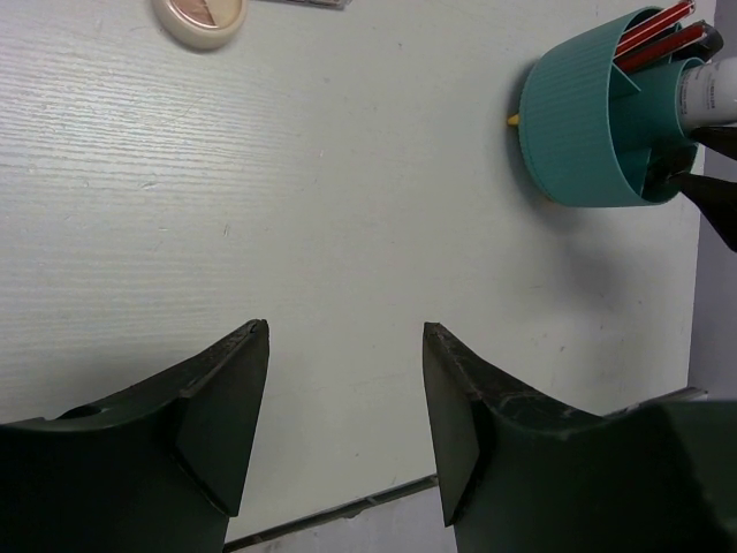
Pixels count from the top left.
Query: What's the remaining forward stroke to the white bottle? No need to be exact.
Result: ~21 centimeters
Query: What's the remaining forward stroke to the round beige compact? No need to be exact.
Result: ~18 centimeters
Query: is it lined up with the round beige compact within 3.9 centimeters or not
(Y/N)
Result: N
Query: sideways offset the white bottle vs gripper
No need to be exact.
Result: Right: 24 centimeters
